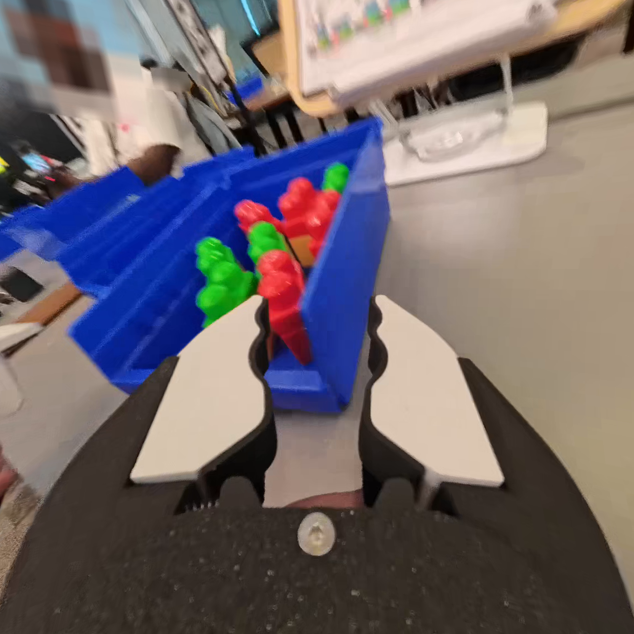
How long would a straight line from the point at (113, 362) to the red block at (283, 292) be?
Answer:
Approximately 6.5 in.
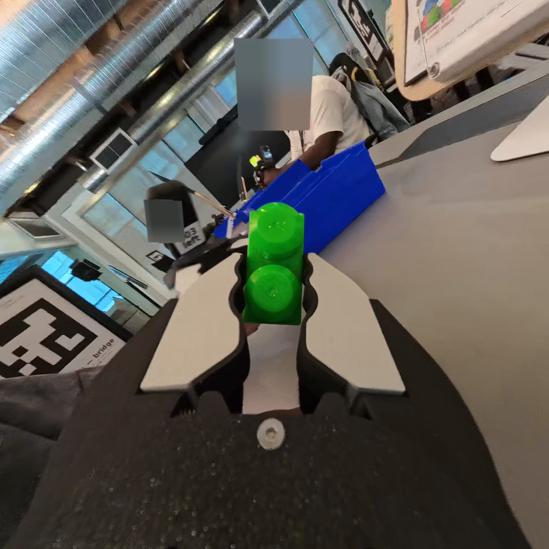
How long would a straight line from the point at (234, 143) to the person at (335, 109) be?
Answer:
Approximately 120.6 in.
